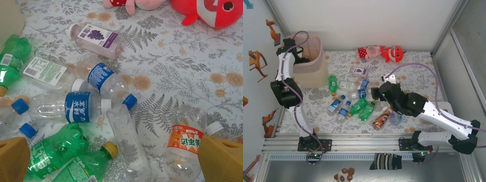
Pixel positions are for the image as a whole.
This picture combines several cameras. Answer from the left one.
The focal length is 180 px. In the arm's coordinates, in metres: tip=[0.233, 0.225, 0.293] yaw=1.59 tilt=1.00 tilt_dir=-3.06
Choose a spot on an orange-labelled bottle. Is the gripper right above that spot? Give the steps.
Orange-labelled bottle: pixel (184, 147)
Spot straight below the gripper: (126, 175)
Gap right in the picture ≈ 0.096 m
Gap up in the picture ≈ 0.039 m
Picture right, in the arm's axes = (cos(yaw), sin(yaw)) = (cos(1.59), sin(1.59)) = (-0.019, 1.000)
Picture up, in the arm's axes = (-sin(yaw), cos(yaw)) = (-1.000, -0.019)
Move = gap right × picture right + gap up × picture up = 0.096 × (-0.019, 1.000) + 0.039 × (-1.000, -0.019) = (-0.041, 0.095) m
Target = tip + move = (0.233, 0.225) + (-0.041, 0.095) = (0.192, 0.320) m
Distance to move = √((-0.041)² + 0.095²) = 0.103 m
Lined up (within 0.02 m)? 0.103 ≥ 0.02, so no
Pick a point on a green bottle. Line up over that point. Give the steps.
Green bottle: pixel (8, 62)
Spot straight below the gripper: (126, 175)
Gap right in the picture ≈ -0.262 m
Gap up in the picture ≈ 0.230 m
Picture right, in the arm's axes = (cos(yaw), sin(yaw)) = (cos(1.59), sin(1.59)) = (-0.019, 1.000)
Picture up, in the arm's axes = (-sin(yaw), cos(yaw)) = (-1.000, -0.019)
Move = gap right × picture right + gap up × picture up = -0.262 × (-0.019, 1.000) + 0.230 × (-1.000, -0.019) = (-0.225, -0.266) m
Target = tip + move = (0.233, 0.225) + (-0.225, -0.266) = (0.008, -0.041) m
Distance to move = √((-0.225)² + (-0.266)²) = 0.348 m
Lined up before the move (within 0.02 m)? 0.348 ≥ 0.02, so no
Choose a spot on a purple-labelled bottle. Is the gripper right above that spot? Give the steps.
Purple-labelled bottle: pixel (96, 39)
Spot straight below the gripper: (126, 175)
Gap right in the picture ≈ -0.064 m
Gap up in the picture ≈ 0.302 m
Picture right, in the arm's axes = (cos(yaw), sin(yaw)) = (cos(1.59), sin(1.59)) = (-0.019, 1.000)
Picture up, in the arm's axes = (-sin(yaw), cos(yaw)) = (-1.000, -0.019)
Move = gap right × picture right + gap up × picture up = -0.064 × (-0.019, 1.000) + 0.302 × (-1.000, -0.019) = (-0.301, -0.070) m
Target = tip + move = (0.233, 0.225) + (-0.301, -0.070) = (-0.068, 0.155) m
Distance to move = √((-0.301)² + (-0.070)²) = 0.309 m
Lined up (within 0.02 m)? 0.309 ≥ 0.02, so no
